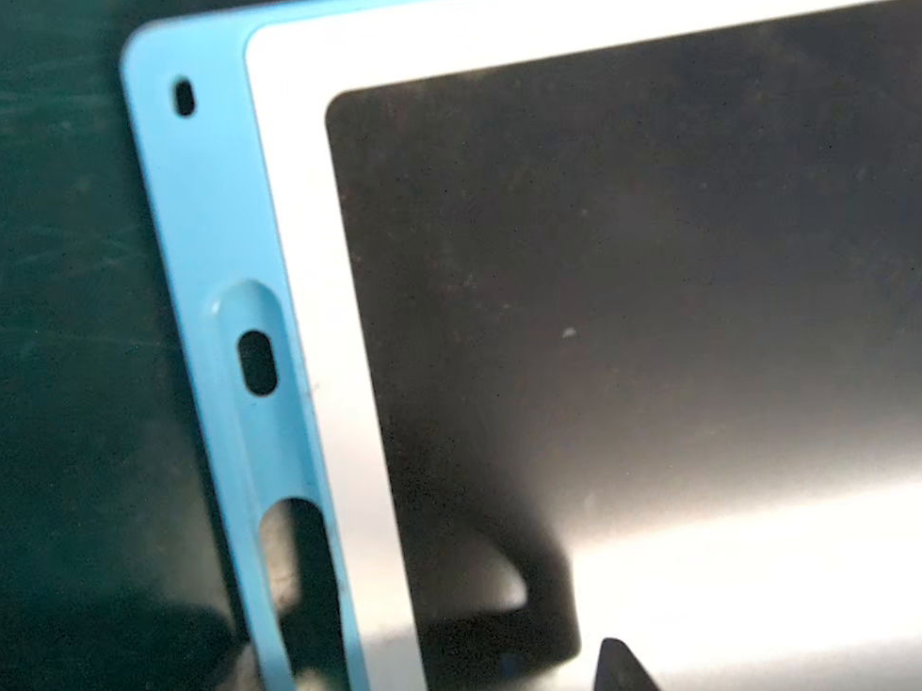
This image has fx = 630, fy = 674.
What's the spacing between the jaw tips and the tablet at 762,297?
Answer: 7 cm
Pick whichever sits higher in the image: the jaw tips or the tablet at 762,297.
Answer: the tablet at 762,297
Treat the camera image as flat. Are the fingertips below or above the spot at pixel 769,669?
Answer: above
